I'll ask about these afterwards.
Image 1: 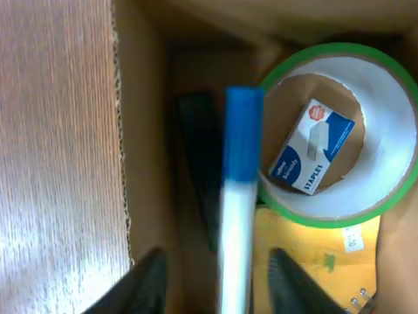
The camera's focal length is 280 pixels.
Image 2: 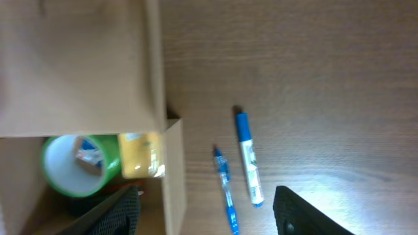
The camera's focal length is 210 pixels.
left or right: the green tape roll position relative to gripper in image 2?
left

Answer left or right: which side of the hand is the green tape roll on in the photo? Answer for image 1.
right

